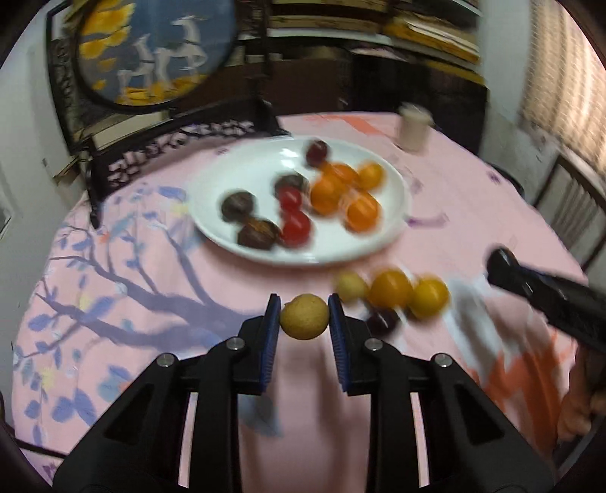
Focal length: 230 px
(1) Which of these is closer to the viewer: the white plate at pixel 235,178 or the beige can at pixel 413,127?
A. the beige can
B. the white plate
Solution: B.
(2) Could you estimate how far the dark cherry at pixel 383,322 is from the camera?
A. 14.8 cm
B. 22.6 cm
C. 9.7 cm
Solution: A.
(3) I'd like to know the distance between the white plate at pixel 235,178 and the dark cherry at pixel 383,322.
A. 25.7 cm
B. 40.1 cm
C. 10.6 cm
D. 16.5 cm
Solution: A.
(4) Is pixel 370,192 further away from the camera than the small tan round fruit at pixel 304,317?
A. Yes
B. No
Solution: A.
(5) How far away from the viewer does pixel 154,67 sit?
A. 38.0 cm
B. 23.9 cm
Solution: B.
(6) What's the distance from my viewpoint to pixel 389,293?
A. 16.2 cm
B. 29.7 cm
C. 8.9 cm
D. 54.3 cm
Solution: A.
